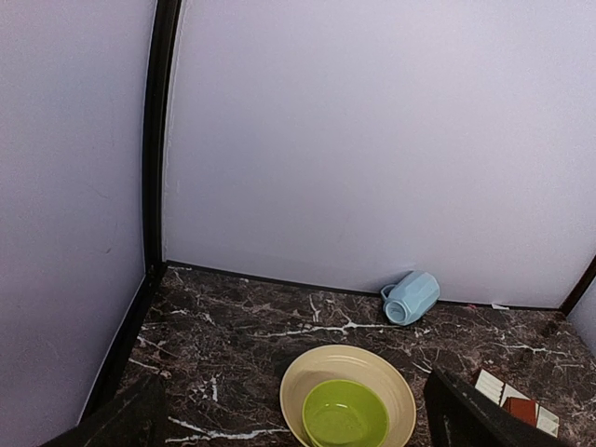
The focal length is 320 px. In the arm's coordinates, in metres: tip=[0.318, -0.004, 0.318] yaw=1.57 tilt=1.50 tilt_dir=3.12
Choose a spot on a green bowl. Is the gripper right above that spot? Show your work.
Green bowl: pixel (345, 414)
Going straight down, the gripper lands: below the picture
Offset right in the picture ≈ 0.134 m
Offset up in the picture ≈ 0.151 m
Picture right, in the arm's axes = (cos(yaw), sin(yaw)) = (cos(1.57), sin(1.57)) = (0.001, 1.000)
Picture up, in the arm's axes = (-sin(yaw), cos(yaw)) = (-1.000, 0.001)
Move = offset right · picture right + offset up · picture up = 0.134 · (0.001, 1.000) + 0.151 · (-1.000, 0.001) = (-0.151, 0.134) m
Target = tip + move = (0.318, -0.004) + (-0.151, 0.134) = (0.167, 0.130) m
Length of the move = √((-0.151)² + 0.134²) = 0.202 m
Lined up (within 0.02 m)? 0.202 ≥ 0.02, so no
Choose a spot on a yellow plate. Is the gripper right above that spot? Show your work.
Yellow plate: pixel (330, 362)
Going straight down, the gripper lands: below the picture
Offset right in the picture ≈ 0.123 m
Offset up in the picture ≈ 0.245 m
Picture right, in the arm's axes = (cos(yaw), sin(yaw)) = (cos(1.57), sin(1.57)) = (0.001, 1.000)
Picture up, in the arm's axes = (-sin(yaw), cos(yaw)) = (-1.000, 0.001)
Move = offset right · picture right + offset up · picture up = 0.123 · (0.001, 1.000) + 0.245 · (-1.000, 0.001) = (-0.245, 0.123) m
Target = tip + move = (0.318, -0.004) + (-0.245, 0.123) = (0.073, 0.119) m
Length of the move = √((-0.245)² + 0.123²) = 0.274 m
Lined up (within 0.02 m)? 0.274 ≥ 0.02, so no
